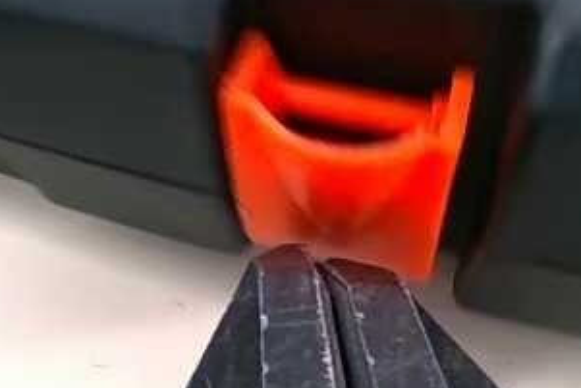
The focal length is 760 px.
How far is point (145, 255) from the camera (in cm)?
13.2
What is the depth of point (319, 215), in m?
0.09
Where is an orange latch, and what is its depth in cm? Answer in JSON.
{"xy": [340, 168], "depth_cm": 8.2}
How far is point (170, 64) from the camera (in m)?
0.09
